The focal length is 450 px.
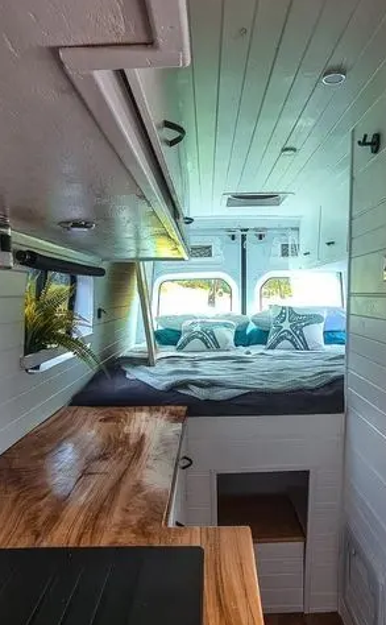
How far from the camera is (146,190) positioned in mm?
962

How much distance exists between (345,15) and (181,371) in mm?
1948

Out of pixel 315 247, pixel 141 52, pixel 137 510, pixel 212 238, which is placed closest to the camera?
pixel 141 52

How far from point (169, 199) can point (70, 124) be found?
620 mm

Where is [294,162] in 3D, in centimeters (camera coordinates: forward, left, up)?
(265, -61, 89)

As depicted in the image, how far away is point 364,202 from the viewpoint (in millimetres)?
1842

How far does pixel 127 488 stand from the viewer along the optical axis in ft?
4.13

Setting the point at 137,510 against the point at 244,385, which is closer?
the point at 137,510

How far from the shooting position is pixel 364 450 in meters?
1.85

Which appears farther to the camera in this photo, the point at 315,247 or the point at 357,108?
the point at 315,247

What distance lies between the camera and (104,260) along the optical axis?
296 centimetres

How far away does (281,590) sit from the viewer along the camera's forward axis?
219 centimetres

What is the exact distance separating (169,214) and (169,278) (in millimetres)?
3579

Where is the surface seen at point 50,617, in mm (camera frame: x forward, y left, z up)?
(740, 226, -490)

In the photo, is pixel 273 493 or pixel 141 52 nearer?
pixel 141 52

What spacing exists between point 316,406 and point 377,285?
0.73 meters

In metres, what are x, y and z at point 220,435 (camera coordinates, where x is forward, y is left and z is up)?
(2.18, -0.14, -0.60)

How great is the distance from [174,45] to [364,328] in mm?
1625

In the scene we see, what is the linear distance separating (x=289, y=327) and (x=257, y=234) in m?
1.38

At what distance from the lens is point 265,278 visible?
4.85m

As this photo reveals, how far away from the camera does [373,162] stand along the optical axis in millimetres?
1734

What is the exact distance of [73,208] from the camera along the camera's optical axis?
4.03 ft

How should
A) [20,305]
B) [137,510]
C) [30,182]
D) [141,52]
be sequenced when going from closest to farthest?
1. [141,52]
2. [30,182]
3. [137,510]
4. [20,305]
